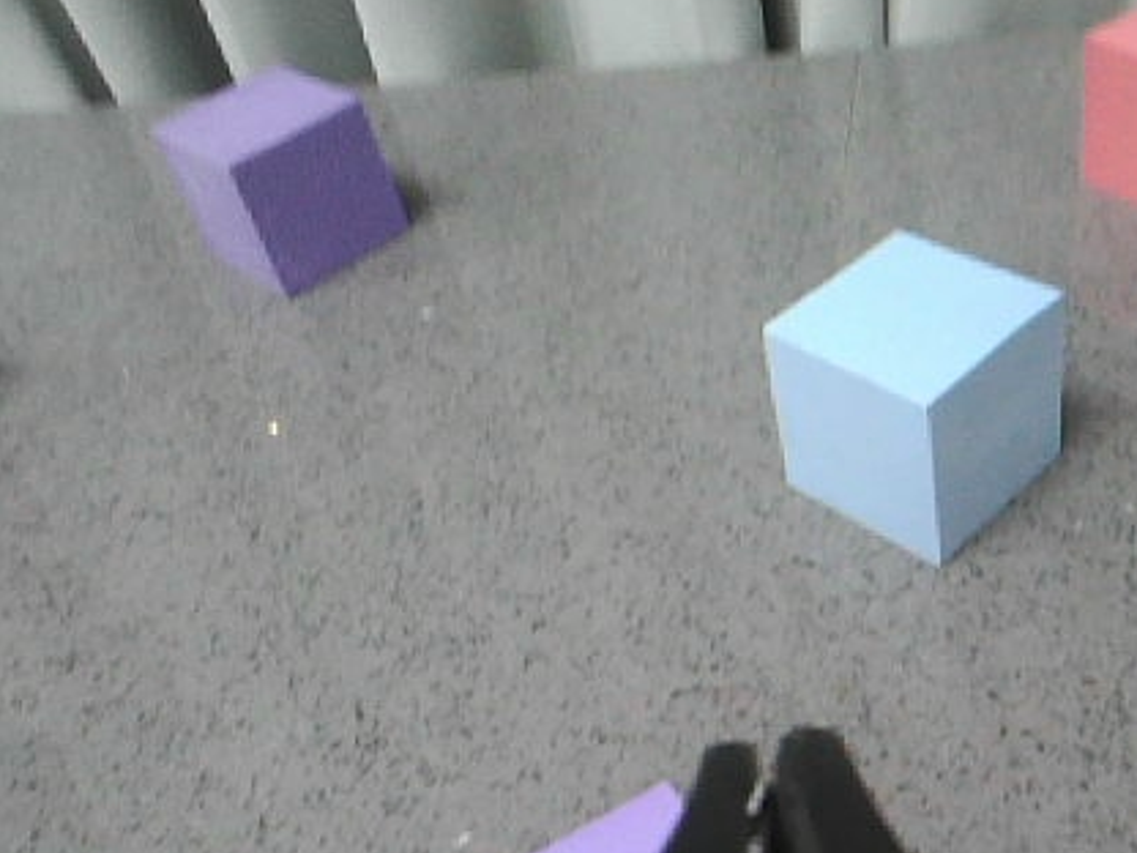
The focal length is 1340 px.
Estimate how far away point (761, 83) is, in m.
0.615
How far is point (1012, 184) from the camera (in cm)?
52.3
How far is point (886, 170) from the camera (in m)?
0.544
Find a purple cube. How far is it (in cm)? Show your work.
Pixel: (277, 159)
Edges: (241, 84), (332, 271)
Size in the image = √((332 - 241)² + (271 - 84)²) = 208 px
Real size ≈ 8.1 cm
Depth = focal length · real size / size in the image = 1340 · 8.1 / 208 = 52.2 cm
